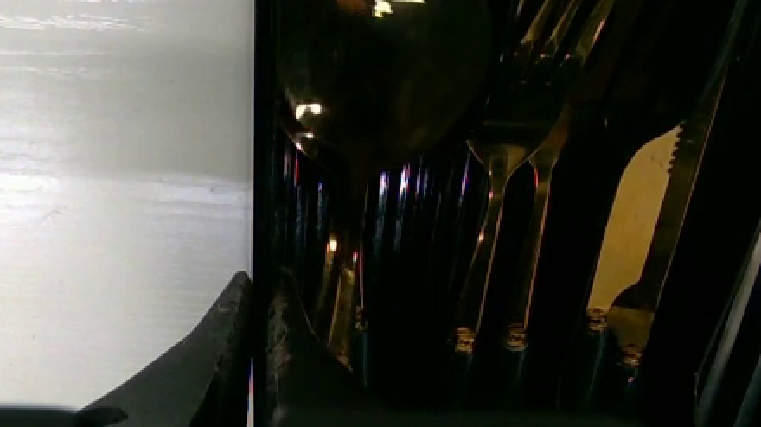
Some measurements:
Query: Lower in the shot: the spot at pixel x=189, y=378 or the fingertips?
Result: In the shot, the spot at pixel x=189, y=378 appears lower than the fingertips.
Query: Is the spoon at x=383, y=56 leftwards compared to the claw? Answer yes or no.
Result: no
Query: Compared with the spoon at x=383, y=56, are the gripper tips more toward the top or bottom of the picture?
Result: The gripper tips are nearer the bottom of the picture than the spoon at x=383, y=56.
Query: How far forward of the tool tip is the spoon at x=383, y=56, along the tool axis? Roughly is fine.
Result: 4 cm along the approach axis.
